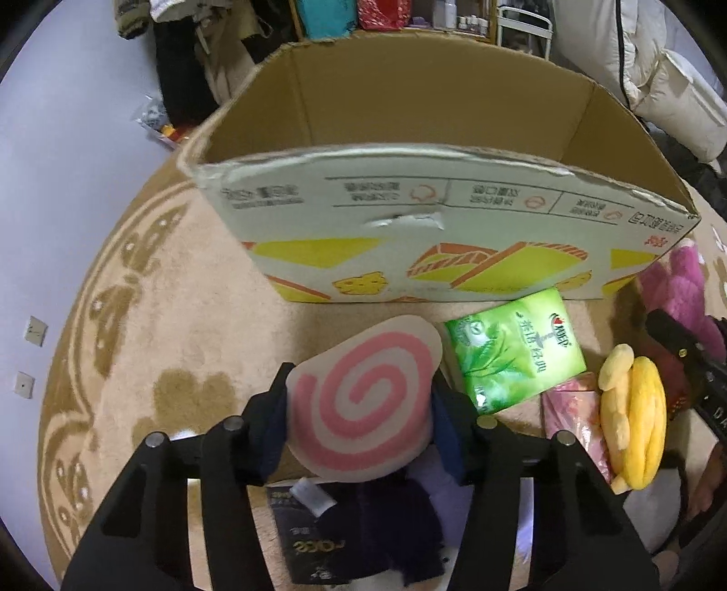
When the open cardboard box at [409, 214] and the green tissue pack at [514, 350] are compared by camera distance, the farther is the green tissue pack.
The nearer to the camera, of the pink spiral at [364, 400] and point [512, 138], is the pink spiral at [364, 400].
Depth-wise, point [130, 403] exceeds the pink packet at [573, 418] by 1.5 inches.
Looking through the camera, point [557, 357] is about 4.6 inches away.
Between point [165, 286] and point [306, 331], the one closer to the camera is point [306, 331].
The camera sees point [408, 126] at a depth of 7.6 inches.
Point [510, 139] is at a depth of 7.4 inches.
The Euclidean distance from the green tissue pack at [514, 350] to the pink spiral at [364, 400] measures 3.1 inches.
